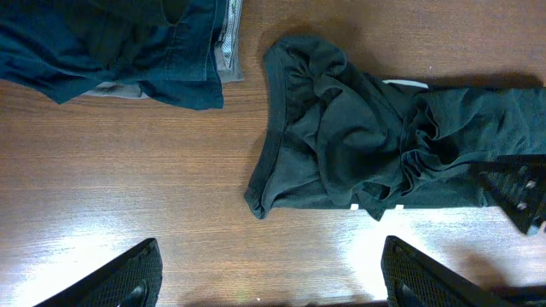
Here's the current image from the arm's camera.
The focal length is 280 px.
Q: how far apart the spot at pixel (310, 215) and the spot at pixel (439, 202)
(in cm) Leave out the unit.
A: 20.1
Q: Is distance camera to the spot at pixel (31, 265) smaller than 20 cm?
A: No.
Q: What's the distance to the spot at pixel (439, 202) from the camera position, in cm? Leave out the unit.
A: 42.2
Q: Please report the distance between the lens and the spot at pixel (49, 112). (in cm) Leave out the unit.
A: 35.2
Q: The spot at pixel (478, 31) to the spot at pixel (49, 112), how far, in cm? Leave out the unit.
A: 59.5
